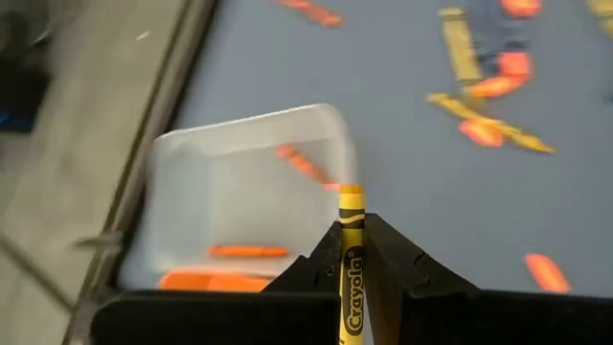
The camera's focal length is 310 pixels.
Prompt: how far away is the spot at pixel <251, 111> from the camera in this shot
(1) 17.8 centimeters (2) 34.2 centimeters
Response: (2) 34.2 centimeters

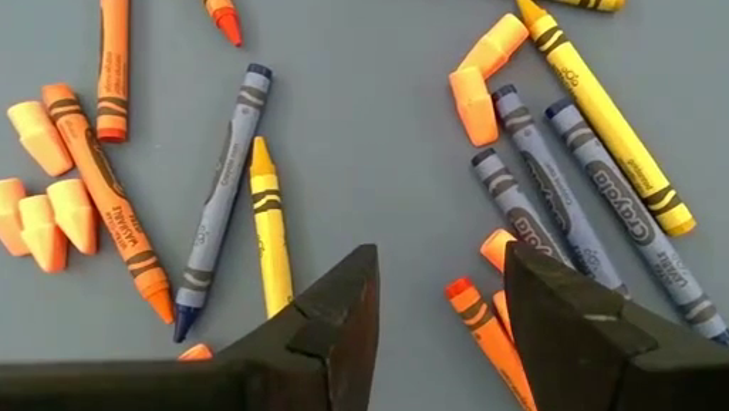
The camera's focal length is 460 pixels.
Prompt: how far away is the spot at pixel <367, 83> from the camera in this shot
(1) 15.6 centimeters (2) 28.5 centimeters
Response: (1) 15.6 centimeters

